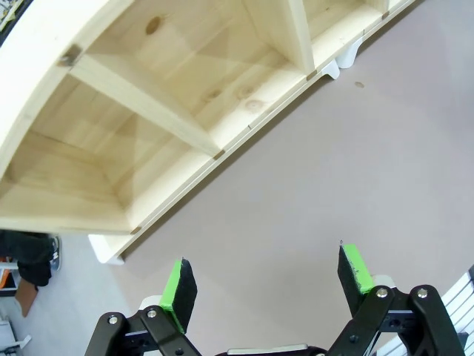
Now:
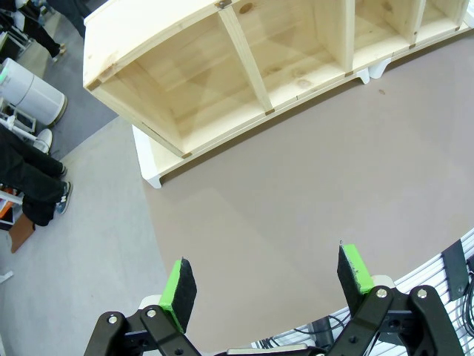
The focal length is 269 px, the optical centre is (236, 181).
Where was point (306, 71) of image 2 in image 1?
[253, 87]
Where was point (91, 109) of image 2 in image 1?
hidden
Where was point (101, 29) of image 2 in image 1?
out of view
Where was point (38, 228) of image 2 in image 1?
[41, 289]
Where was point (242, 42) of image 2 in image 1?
[134, 96]
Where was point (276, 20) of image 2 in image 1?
[200, 27]
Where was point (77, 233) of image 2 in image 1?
[77, 286]
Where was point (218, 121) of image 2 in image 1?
[159, 181]
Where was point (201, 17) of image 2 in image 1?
[49, 93]
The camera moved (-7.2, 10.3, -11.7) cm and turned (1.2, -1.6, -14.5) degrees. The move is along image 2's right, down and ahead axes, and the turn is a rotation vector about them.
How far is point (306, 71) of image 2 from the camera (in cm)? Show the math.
Same point in image 1: (253, 87)
Lens distortion: too large to triangulate
Estimated depth ≈ 50.8 cm
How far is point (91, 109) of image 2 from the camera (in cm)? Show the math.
Same point in image 1: hidden, so can't triangulate
Estimated depth ≈ 200.5 cm
